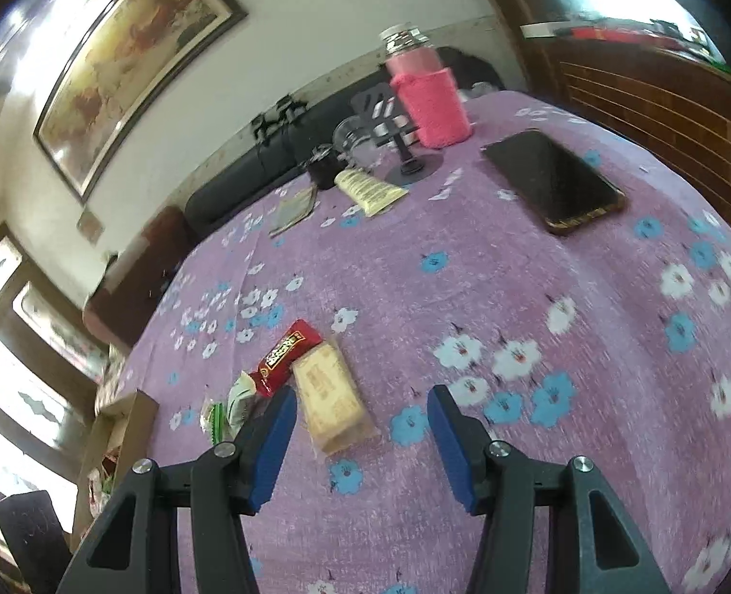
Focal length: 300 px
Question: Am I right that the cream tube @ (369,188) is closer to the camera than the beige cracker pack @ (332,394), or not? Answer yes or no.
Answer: no

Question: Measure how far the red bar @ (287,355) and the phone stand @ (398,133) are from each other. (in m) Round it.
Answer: 0.29

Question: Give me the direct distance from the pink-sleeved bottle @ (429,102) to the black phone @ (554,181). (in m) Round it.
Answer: 0.20

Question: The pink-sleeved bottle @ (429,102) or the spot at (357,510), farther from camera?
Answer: pink-sleeved bottle @ (429,102)

